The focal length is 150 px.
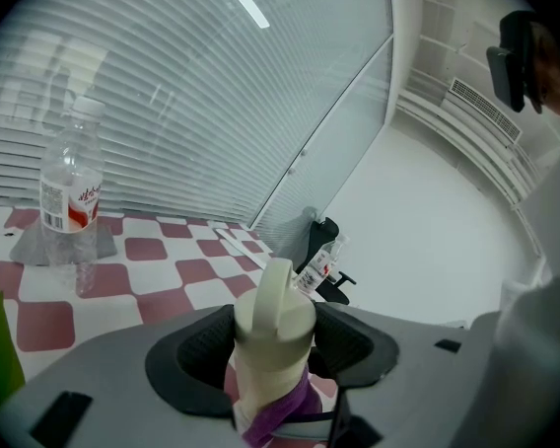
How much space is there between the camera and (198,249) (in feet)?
1.139

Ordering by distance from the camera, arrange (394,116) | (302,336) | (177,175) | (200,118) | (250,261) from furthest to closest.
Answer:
(394,116), (250,261), (177,175), (200,118), (302,336)

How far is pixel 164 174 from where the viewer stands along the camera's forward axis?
1.047 ft

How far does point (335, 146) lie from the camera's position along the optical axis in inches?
36.11

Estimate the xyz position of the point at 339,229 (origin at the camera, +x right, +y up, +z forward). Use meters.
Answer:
(0.704, -0.060, 1.689)

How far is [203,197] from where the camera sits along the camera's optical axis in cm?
46.3

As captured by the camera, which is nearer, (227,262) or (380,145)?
(227,262)

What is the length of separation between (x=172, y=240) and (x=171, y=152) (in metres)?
0.220

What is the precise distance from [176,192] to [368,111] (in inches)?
55.55

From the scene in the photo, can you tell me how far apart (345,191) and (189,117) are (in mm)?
1685

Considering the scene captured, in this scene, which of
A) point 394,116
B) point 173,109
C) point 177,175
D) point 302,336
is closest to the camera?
point 302,336

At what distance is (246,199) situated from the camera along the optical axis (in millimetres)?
636

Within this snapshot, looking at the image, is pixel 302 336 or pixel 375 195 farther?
pixel 375 195

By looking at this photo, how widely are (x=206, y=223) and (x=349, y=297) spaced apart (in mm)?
1843

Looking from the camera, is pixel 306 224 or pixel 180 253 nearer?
pixel 180 253

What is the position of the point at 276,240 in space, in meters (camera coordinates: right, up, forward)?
(-0.026, -0.127, 1.150)

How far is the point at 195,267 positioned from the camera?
0.289 m

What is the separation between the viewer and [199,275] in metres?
0.277

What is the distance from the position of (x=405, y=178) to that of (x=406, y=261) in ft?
3.211

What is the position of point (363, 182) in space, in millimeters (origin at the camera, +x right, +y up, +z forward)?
(967, 493, 1584)

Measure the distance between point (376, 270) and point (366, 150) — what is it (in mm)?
1421

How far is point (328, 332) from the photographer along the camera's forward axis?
0.084 m

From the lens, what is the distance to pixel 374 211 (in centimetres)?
155.5
